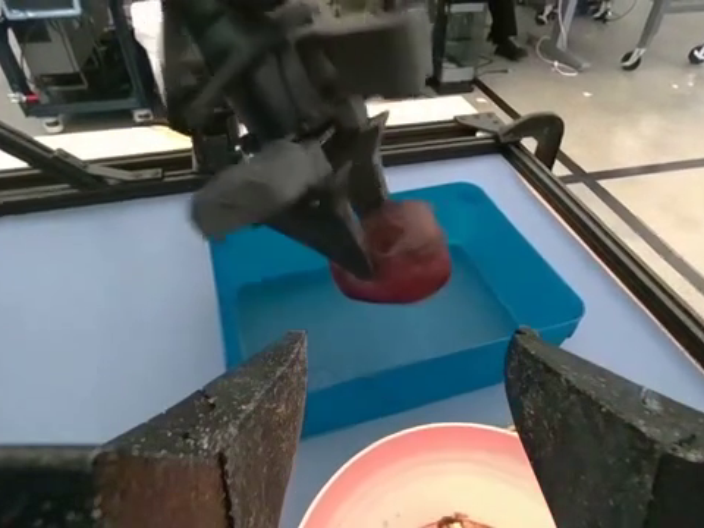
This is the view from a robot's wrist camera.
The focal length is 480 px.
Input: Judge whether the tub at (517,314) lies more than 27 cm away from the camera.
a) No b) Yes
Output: b
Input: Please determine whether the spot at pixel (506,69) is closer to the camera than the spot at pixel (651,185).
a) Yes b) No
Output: b
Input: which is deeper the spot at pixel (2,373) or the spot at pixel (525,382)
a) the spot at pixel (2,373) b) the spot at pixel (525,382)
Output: a
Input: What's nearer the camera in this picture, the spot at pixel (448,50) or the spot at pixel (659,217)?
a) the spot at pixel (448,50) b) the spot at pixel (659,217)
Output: b
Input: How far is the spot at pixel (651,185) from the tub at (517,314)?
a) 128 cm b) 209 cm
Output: b
